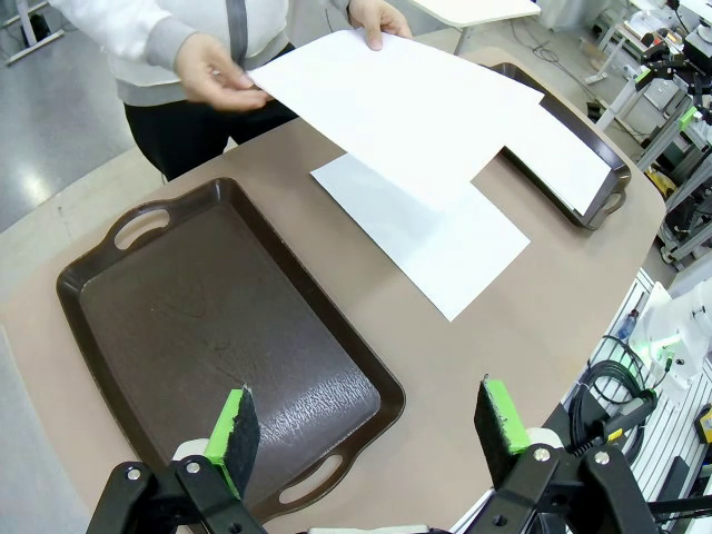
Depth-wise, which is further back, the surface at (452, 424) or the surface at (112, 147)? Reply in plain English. The farther one is the surface at (112, 147).
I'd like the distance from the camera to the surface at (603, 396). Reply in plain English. About 0.666 m from the camera.
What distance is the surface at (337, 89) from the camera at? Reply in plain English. Depth: 0.437 m.
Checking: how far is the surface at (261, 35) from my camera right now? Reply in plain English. Close to 0.583 m.
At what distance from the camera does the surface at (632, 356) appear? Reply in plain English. Depth: 0.717 m.
